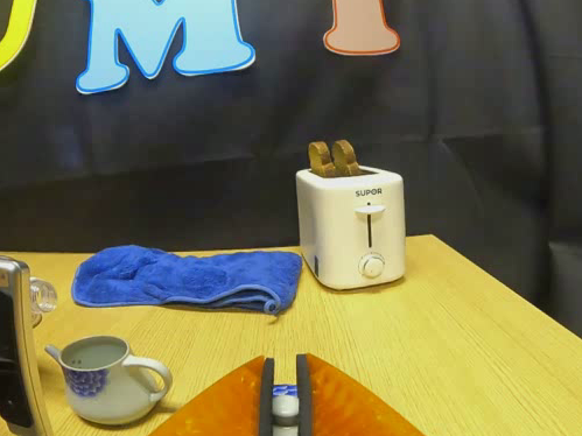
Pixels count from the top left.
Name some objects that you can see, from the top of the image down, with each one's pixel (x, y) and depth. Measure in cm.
white toaster: [352, 231], 46.3 cm
blue towel: [266, 281], 45.8 cm
white ceramic mug: [105, 384], 21.8 cm

